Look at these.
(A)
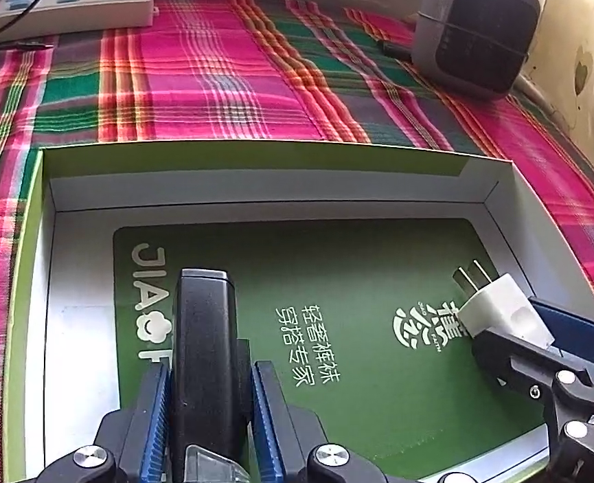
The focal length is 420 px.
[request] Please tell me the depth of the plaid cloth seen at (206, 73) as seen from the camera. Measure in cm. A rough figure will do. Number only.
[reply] 27
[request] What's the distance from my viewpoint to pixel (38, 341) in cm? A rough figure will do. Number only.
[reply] 11
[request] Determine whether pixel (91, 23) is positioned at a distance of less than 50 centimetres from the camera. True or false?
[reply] true
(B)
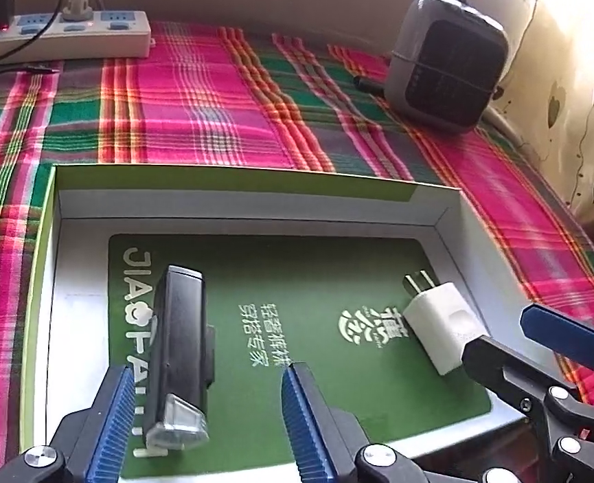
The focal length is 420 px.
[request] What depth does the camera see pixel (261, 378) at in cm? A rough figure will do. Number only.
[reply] 17
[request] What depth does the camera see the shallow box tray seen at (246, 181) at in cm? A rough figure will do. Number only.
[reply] 21
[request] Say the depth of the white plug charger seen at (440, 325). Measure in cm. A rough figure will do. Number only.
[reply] 20
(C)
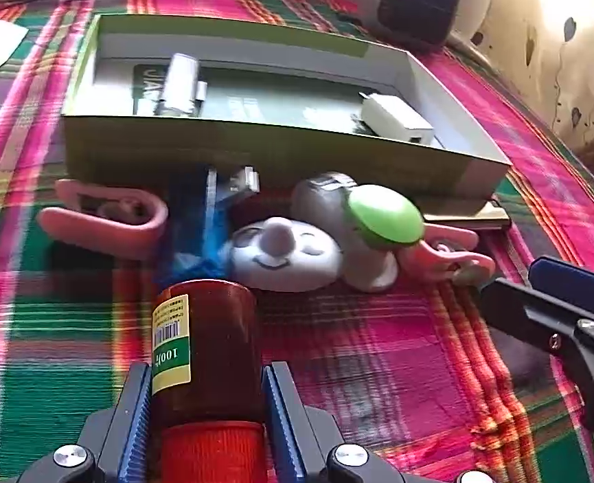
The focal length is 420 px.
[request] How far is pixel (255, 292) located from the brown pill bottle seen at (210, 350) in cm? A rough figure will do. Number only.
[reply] 6
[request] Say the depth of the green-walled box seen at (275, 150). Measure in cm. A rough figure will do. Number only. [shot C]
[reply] 18
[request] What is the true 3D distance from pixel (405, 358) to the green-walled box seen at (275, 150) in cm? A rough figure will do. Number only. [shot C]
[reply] 10
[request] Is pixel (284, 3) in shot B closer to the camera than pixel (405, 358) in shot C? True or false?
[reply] false
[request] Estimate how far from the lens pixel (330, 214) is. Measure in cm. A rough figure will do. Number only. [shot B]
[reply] 25
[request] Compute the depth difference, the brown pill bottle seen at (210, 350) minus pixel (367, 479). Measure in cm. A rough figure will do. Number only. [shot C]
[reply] 3
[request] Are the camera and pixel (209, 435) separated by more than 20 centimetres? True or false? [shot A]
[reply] false
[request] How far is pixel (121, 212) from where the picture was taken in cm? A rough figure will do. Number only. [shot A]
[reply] 17
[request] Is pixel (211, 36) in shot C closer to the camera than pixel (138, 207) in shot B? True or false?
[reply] false
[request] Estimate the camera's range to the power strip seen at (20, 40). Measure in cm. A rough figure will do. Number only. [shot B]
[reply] 28
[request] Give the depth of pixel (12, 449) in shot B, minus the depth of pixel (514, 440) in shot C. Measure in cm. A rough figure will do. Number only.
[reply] -3
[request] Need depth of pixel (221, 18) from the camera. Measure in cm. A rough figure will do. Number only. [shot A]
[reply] 35
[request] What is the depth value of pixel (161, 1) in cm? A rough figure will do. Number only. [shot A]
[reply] 36
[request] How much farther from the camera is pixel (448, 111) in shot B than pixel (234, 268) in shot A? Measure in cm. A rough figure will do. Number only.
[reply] 24
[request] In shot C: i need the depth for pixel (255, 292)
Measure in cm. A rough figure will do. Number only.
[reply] 16
